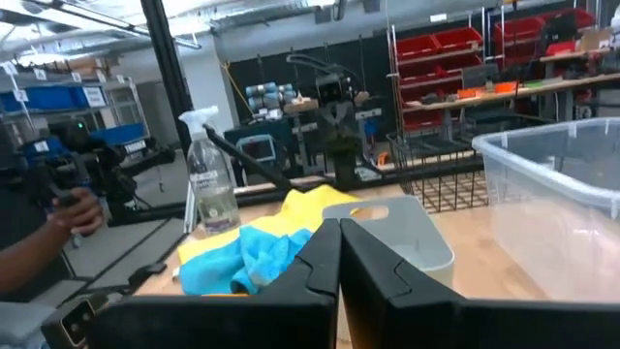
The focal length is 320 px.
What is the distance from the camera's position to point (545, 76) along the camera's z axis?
3478 mm

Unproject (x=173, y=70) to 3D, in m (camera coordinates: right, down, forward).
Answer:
(-0.314, -0.239, 0.704)

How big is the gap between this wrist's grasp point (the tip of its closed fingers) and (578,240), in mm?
269

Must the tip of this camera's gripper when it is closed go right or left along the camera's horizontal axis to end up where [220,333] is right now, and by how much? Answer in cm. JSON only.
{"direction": "left", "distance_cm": 2.1}

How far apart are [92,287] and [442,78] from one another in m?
4.324

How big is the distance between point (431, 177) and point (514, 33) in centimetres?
437.0

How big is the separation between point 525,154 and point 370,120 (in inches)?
10.67

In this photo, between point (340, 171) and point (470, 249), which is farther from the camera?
point (340, 171)

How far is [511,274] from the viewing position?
369mm

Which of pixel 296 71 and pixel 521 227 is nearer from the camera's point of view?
pixel 521 227

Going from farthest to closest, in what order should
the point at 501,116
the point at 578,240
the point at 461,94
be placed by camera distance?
1. the point at 501,116
2. the point at 461,94
3. the point at 578,240

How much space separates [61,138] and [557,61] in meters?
4.356

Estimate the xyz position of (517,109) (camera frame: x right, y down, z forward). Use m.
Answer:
(2.336, -0.760, 3.531)

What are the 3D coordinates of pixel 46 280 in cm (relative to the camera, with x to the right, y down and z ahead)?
(-199.4, 78.5, 232.4)

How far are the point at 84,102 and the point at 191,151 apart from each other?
3.778 meters

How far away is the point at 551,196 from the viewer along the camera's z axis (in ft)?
0.932

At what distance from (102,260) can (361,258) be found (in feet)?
10.993

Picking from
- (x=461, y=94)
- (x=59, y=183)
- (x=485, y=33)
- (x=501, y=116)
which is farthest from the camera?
(x=485, y=33)

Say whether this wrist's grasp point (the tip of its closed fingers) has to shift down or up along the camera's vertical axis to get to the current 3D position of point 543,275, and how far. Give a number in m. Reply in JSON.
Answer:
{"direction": "down", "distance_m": 0.089}

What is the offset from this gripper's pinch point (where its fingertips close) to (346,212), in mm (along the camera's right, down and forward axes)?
(40, 36, 358)

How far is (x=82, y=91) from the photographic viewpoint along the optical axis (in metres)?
3.480

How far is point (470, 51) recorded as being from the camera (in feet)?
13.174

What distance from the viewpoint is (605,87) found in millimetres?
2943

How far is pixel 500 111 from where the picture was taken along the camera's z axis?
3.551 m

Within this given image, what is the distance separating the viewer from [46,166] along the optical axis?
0.624 m

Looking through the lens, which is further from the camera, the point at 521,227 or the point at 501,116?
the point at 501,116

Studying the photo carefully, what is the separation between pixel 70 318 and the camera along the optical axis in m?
0.372
